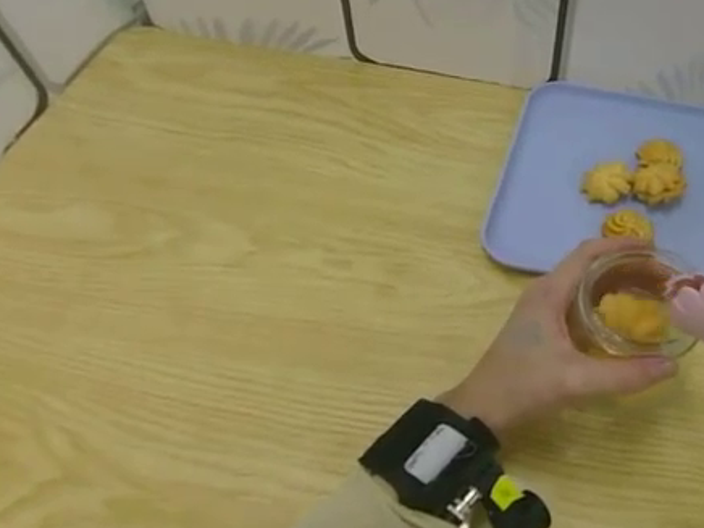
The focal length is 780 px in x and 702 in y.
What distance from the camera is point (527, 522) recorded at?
0.468m

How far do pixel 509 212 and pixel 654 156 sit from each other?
0.138 meters

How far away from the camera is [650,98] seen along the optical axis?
0.653m

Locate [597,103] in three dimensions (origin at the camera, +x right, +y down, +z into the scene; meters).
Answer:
(0.210, -0.155, 0.658)

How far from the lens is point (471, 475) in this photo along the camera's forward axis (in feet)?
1.481

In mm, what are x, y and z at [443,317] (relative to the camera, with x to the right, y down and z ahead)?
(64, 43, 575)

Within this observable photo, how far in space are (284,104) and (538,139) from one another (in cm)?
22.5

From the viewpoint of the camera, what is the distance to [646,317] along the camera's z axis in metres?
0.419

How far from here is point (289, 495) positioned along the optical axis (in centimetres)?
52.6

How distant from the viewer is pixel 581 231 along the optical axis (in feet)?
1.926

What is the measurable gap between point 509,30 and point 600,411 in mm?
351

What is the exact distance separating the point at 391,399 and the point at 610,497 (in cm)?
15.8

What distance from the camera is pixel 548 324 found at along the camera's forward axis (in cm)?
45.0

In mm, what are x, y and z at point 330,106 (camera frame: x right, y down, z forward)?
(-21, -152, 704)

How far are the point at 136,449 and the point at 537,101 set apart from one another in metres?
0.402

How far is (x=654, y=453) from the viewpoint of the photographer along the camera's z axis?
0.495 m

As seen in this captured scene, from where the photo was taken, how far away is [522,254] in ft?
1.920
